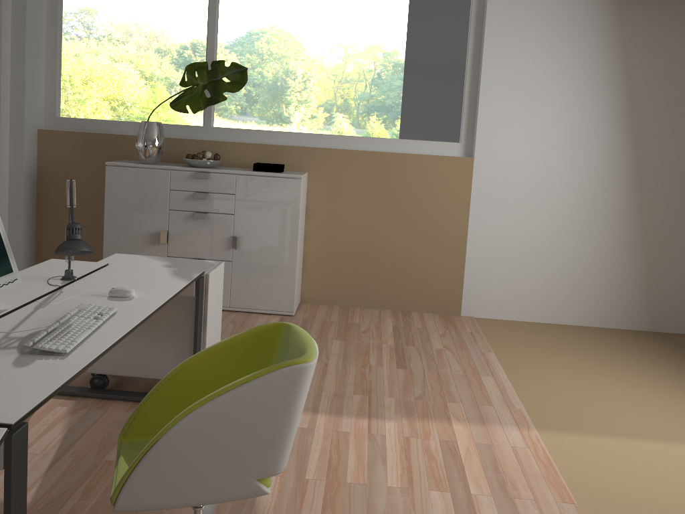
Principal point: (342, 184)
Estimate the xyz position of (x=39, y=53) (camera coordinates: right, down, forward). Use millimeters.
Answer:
(-2501, -1079, 4854)

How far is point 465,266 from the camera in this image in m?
4.82

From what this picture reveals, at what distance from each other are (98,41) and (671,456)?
488 cm

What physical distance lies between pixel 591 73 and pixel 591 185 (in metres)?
0.88

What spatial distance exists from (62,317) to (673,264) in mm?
4512

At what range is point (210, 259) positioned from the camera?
4539 millimetres

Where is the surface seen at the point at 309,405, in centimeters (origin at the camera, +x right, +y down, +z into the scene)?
(-17, 116, 309)

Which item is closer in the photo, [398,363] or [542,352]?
[398,363]

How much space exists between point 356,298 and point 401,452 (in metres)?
2.22

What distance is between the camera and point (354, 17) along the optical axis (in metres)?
4.81

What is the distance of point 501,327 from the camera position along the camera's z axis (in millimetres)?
4630

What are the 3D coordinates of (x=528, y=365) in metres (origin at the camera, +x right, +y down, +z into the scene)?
(1.22, 1.19, 3.86)

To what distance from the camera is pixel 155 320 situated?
9.96 ft

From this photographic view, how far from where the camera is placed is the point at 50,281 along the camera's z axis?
2.62 metres

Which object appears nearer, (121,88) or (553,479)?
(553,479)

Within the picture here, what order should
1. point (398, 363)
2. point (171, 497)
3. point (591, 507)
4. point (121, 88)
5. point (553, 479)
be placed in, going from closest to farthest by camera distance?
point (171, 497), point (591, 507), point (553, 479), point (398, 363), point (121, 88)

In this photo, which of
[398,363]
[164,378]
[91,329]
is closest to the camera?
[164,378]

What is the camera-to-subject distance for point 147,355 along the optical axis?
3051 millimetres

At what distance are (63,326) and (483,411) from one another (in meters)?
2.19

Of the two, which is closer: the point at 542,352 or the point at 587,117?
the point at 542,352

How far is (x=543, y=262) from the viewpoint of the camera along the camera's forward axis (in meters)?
4.78

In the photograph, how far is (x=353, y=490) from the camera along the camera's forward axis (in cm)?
238

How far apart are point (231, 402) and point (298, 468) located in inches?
45.0
